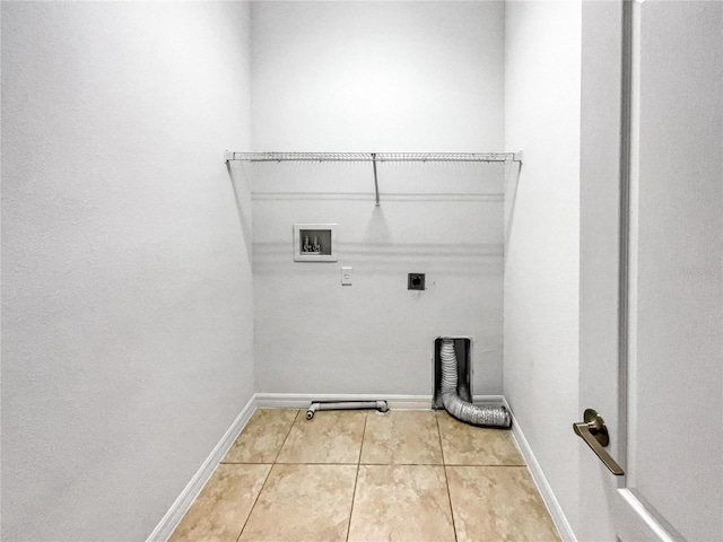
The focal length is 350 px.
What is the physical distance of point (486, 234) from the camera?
2.17 metres

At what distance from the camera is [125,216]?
112 cm

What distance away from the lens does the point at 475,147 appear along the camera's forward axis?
2137mm

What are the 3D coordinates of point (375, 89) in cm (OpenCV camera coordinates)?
(9, -112, 215)

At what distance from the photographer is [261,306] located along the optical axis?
2.26 m

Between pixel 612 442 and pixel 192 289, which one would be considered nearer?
pixel 612 442

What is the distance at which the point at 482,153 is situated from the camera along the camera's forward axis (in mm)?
2107

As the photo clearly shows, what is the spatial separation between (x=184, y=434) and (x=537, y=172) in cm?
191

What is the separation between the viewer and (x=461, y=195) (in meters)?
2.16

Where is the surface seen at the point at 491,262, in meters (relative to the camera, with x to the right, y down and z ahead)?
(0.82, -0.05, 2.18)

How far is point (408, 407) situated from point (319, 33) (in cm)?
240

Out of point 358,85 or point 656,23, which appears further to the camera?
point 358,85

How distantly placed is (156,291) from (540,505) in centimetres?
175

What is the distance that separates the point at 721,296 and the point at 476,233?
182cm

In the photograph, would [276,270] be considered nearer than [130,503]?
No

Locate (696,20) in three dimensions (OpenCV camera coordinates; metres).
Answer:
(0.41, -0.30, 0.43)

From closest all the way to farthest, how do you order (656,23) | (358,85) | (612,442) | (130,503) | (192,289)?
(656,23)
(612,442)
(130,503)
(192,289)
(358,85)

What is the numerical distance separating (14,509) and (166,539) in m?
0.70

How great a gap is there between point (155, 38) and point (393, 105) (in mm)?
1310

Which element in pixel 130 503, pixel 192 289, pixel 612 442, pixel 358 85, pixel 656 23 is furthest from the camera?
pixel 358 85

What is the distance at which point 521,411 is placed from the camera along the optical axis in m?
1.84

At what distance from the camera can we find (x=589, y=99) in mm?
627

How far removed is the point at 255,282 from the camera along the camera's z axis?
2.25m
